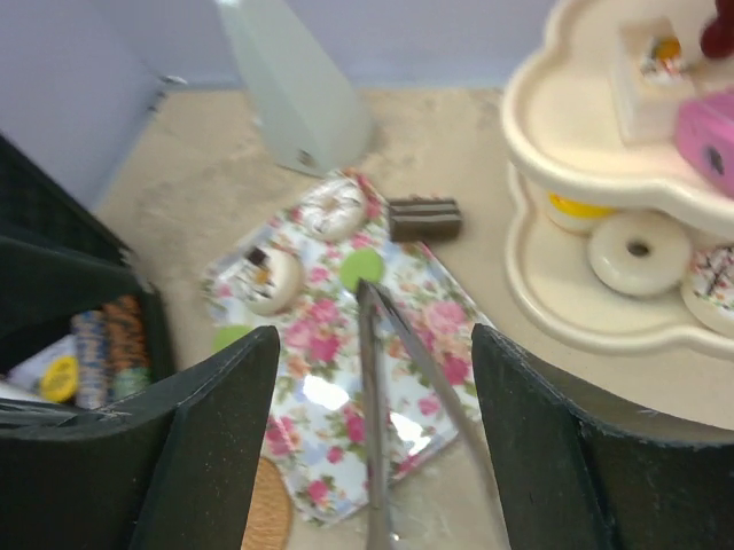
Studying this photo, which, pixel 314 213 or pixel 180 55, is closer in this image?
pixel 314 213

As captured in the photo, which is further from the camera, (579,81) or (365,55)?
(365,55)

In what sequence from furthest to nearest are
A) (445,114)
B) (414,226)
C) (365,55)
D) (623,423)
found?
(365,55), (445,114), (414,226), (623,423)

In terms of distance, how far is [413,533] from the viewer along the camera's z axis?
334 millimetres

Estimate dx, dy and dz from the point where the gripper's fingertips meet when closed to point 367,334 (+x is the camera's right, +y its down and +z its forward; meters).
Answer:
(-0.006, 0.029, 0.260)

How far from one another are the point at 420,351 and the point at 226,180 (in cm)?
34.4

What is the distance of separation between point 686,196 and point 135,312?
482 mm

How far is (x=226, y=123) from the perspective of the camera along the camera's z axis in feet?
2.024

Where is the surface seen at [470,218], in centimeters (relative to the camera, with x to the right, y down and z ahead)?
(9.0, -6.1, 42.9)

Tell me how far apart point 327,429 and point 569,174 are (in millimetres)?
275

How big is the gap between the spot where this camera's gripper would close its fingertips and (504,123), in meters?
0.189

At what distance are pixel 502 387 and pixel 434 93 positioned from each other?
1.542 feet

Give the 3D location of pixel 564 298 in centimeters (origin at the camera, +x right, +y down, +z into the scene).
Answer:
(15.2, 1.3, 36.2)

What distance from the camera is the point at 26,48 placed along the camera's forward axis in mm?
583

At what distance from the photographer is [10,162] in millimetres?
411

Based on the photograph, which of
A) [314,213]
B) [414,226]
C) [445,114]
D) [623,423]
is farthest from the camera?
[445,114]

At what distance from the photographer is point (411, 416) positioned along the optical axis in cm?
36.7

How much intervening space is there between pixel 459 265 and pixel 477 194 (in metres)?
0.078

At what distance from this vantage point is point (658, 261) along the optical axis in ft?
1.069

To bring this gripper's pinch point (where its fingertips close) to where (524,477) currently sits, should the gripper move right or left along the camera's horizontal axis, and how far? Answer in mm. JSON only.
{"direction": "right", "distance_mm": 33}

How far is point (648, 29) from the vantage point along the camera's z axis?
0.244 m

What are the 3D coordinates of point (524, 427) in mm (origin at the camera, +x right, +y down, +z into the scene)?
(32, 31, 96)

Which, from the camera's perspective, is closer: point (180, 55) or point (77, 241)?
point (77, 241)

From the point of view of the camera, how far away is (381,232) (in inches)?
17.78

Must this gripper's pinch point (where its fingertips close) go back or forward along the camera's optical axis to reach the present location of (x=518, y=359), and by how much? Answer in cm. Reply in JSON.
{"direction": "back", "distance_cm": 3.9}

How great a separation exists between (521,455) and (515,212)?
34.7cm

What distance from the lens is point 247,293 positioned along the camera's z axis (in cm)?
44.0
